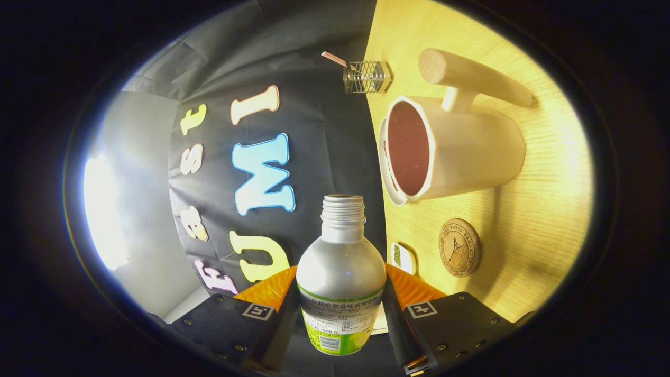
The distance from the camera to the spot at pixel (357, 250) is 0.100 meters.
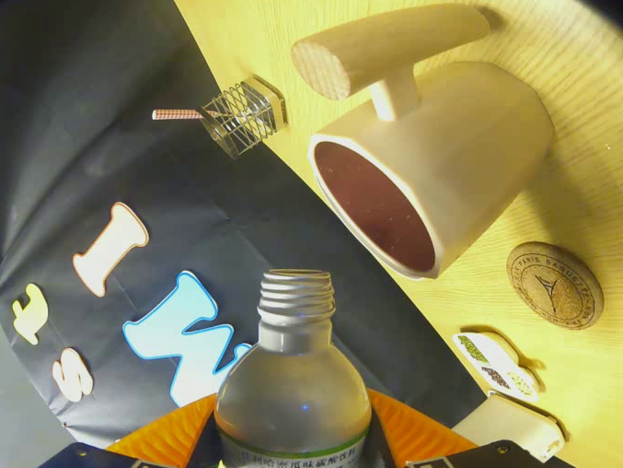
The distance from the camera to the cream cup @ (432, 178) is 0.088 meters.
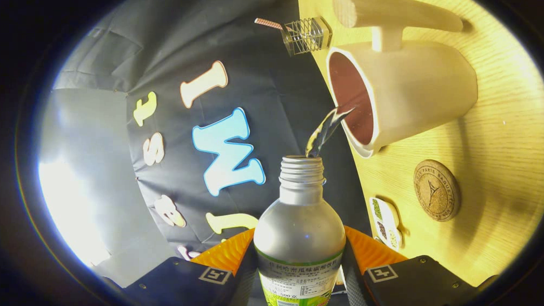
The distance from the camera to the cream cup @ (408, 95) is 0.067 meters.
